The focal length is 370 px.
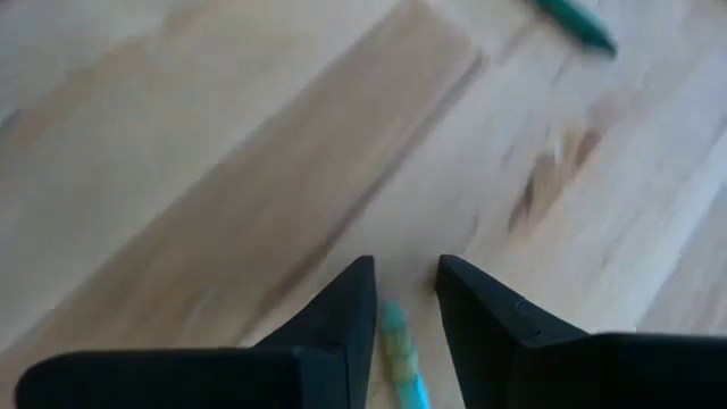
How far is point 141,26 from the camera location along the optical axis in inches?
4.63

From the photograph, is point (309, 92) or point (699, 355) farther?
point (309, 92)

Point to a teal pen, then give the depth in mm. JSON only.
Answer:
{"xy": [398, 352], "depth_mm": 101}

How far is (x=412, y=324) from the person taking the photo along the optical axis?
4.04 inches

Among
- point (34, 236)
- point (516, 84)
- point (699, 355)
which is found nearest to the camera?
point (699, 355)

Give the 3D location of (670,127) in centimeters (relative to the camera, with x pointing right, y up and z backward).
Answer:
(10.2, 2.7, -12.5)

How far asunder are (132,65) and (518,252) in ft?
0.432

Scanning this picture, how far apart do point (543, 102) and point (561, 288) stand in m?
0.061

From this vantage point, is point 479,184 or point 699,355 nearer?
point 699,355

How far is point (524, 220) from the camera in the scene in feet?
0.371

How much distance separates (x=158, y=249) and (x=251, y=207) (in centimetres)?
2.8

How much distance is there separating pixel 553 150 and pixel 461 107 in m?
0.033

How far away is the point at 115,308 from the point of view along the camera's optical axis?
9.8 cm

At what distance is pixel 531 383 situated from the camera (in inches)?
2.14

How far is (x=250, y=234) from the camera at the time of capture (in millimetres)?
105

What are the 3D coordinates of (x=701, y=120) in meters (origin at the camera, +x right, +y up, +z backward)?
(0.114, 0.029, -0.127)

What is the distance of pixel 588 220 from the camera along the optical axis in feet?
0.376

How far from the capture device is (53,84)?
0.110m
